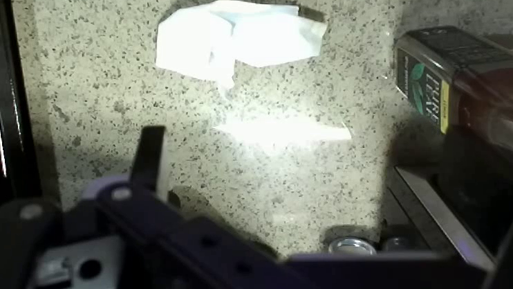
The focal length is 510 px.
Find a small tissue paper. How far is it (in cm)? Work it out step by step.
Pixel: (224, 32)
Edge pixels: (158, 37), (319, 52)
Apparent span = sqrt((319 - 158)^2 + (52 - 37)^2) = 162 px
Physical span ≈ 15.0 cm
Depth = focal length * physical span / apparent span = 510 * 15.0 / 162 = 47.2 cm
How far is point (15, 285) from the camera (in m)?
0.087
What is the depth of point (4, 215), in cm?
10.6
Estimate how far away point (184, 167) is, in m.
0.521
